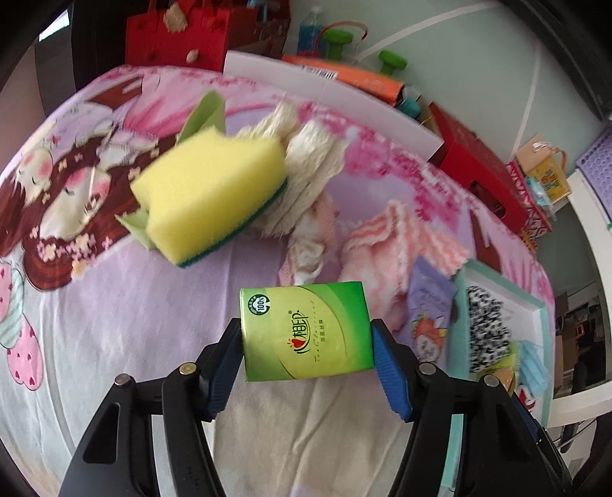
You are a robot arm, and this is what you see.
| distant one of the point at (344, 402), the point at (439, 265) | The point at (439, 265). |
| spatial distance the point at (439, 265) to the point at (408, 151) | 233 mm. |
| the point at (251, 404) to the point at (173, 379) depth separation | 58 mm. |
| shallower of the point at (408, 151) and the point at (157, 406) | The point at (157, 406). |
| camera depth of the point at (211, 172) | 98 mm. |
